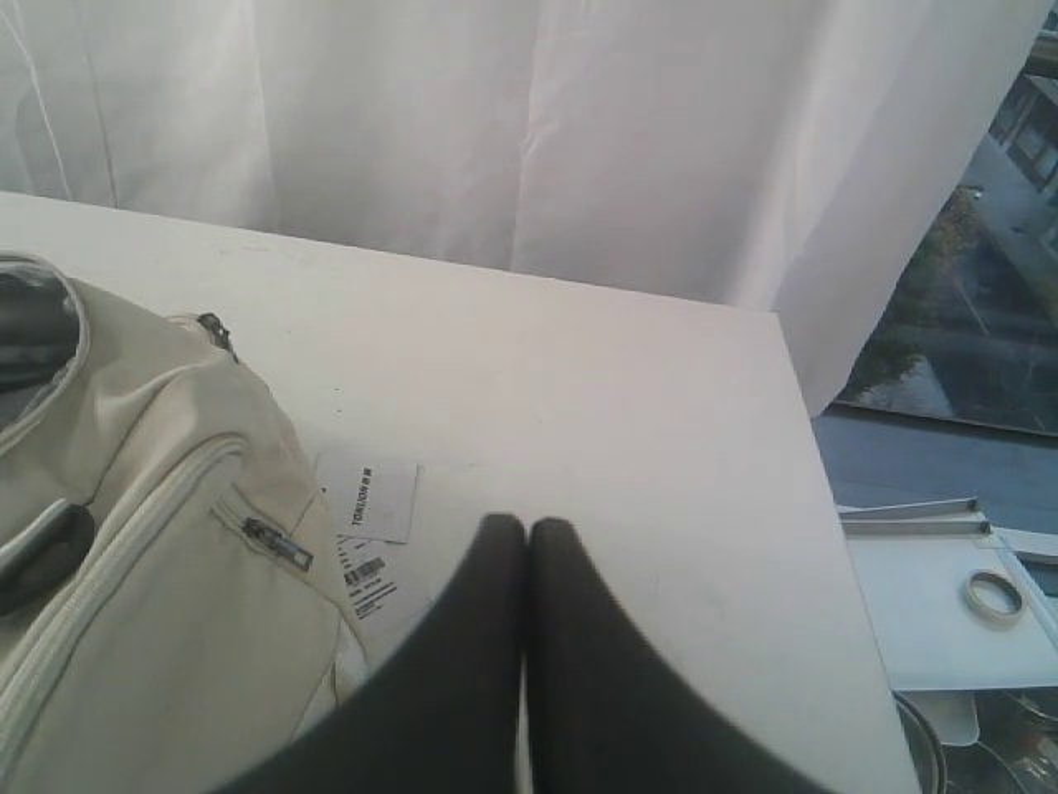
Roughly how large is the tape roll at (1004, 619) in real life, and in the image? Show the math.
Real span ≈ 9.9 cm
Opposite edges: (964, 583), (1022, 611)
Span in the image = √((1022 − 964)² + (611 − 583)²) = 64 px
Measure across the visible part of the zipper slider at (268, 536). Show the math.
Real span ≈ 4.2 cm
Opposite edges: (245, 521), (310, 564)
Span in the image = √((310 − 245)² + (564 − 521)²) = 78 px
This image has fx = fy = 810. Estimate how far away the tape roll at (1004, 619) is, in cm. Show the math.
Depth = focal length × real span ÷ span in the image = 810 × 9.9 ÷ 64 = 125.3 cm
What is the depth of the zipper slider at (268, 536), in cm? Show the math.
Depth = focal length × real span ÷ span in the image = 810 × 4.2 ÷ 78 = 43.6 cm
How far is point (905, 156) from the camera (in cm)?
71.8
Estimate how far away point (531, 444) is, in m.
0.612
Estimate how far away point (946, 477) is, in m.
1.654
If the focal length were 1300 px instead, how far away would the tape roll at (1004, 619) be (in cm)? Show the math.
Depth = focal length × real span ÷ span in the image = 1300 × 9.9 ÷ 64 = 201.1 cm
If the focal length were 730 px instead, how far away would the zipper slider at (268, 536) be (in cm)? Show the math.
Depth = focal length × real span ÷ span in the image = 730 × 4.2 ÷ 78 = 39.3 cm
